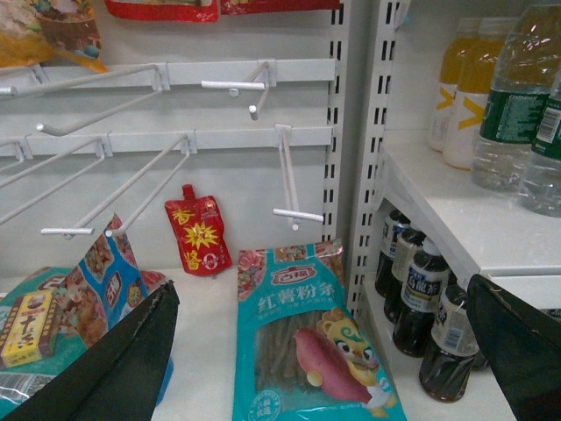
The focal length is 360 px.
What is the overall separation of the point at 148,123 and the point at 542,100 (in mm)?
505

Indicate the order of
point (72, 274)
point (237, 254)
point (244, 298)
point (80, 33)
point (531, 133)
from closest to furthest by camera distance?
point (72, 274) < point (531, 133) < point (80, 33) < point (244, 298) < point (237, 254)

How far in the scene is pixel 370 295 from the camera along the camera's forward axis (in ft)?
2.324

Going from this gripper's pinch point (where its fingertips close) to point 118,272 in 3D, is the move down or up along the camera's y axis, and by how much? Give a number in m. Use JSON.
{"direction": "down", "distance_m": 0.037}

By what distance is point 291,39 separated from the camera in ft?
1.645

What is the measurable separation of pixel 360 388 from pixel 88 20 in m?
0.559

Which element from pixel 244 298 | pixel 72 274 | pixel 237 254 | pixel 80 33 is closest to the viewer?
pixel 72 274

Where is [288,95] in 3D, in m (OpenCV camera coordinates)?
(0.002, -0.194, 0.542)

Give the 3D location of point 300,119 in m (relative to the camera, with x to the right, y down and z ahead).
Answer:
(0.020, -0.162, 0.564)

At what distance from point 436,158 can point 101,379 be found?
1.782 feet

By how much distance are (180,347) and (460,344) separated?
38.9cm

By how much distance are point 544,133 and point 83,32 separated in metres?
0.535

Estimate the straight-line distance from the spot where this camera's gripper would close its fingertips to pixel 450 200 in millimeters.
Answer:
357

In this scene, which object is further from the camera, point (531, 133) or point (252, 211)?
point (252, 211)

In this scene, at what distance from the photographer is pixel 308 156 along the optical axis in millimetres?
602

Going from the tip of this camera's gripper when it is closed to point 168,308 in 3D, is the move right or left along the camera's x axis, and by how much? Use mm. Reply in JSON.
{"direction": "left", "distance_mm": 40}

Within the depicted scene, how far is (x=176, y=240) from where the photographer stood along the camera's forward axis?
66.2 cm

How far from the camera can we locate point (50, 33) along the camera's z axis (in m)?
0.429

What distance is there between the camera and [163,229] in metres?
0.648

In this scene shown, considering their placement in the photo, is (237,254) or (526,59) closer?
(526,59)

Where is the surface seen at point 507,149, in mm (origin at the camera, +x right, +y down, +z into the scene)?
(248, -81, 395)

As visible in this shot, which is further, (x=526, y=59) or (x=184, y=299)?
(x=184, y=299)

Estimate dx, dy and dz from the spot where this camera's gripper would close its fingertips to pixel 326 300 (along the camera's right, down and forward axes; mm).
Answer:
(50, 98, 437)

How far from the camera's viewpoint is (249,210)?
0.644 metres

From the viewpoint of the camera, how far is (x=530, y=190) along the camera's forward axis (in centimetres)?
37.5

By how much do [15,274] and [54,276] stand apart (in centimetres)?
12.3

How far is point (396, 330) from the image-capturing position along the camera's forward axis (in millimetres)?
582
